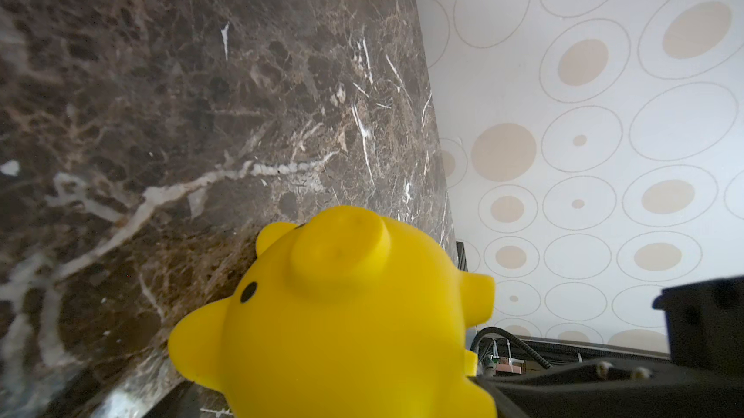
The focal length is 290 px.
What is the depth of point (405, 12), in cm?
38.4
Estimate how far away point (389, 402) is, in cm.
7.3
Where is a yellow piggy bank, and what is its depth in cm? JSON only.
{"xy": [330, 352], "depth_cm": 7.8}
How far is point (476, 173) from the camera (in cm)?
58.4
